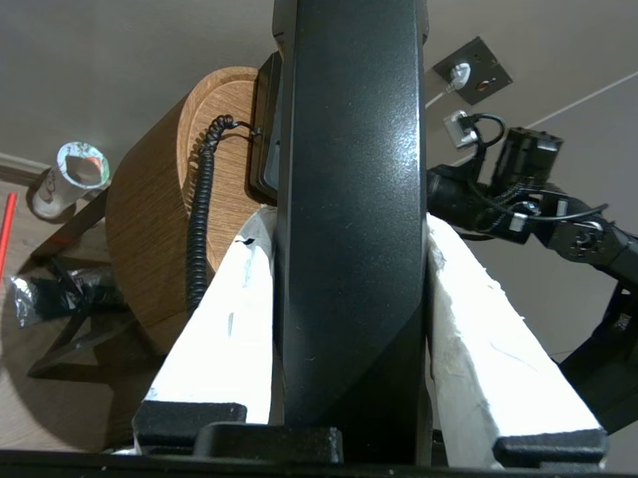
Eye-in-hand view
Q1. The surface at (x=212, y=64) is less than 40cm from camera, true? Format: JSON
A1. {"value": false}

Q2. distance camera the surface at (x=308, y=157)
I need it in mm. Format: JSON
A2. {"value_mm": 95}

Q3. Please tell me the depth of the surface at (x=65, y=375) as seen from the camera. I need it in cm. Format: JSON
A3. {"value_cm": 82.4}

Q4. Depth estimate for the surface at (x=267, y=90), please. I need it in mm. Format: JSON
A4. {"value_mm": 537}

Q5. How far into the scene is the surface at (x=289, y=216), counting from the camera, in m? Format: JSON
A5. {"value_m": 0.093}

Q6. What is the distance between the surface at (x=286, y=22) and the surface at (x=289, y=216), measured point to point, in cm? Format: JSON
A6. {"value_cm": 4.9}

